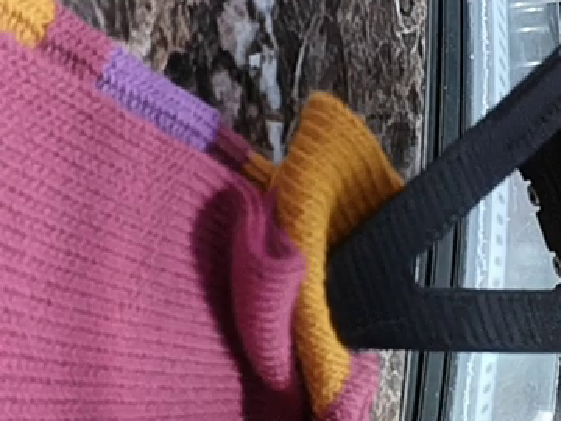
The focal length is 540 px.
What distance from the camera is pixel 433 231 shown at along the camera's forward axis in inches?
3.28

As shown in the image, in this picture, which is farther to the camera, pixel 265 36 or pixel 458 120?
pixel 458 120

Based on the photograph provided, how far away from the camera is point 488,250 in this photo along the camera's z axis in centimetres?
23.7

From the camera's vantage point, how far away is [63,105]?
0.200ft

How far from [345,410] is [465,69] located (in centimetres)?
18.3

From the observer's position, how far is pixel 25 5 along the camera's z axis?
56 mm

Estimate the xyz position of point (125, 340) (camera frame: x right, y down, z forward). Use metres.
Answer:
(-0.021, 0.018, 0.070)

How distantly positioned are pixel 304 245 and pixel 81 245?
0.122ft

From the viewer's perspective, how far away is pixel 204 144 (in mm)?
85

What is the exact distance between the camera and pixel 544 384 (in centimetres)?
46.1

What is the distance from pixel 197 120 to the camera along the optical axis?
0.08 metres

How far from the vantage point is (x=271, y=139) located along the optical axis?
10.7cm

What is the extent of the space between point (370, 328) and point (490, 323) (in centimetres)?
2.0

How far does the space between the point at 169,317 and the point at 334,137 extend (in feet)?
0.13

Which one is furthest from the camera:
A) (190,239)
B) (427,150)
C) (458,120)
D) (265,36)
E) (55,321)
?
(458,120)

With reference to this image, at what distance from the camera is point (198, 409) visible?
0.08 meters

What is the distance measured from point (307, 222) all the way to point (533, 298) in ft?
0.13

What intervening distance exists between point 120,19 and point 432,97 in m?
0.14

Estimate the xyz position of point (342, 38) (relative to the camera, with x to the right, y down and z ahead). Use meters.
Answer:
(0.015, -0.043, 0.130)

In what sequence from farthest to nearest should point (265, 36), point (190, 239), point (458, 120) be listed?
point (458, 120)
point (265, 36)
point (190, 239)

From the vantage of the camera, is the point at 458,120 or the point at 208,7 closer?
the point at 208,7

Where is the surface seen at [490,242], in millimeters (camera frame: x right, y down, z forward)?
(99, 16, 240)

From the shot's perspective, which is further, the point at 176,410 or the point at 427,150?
the point at 427,150
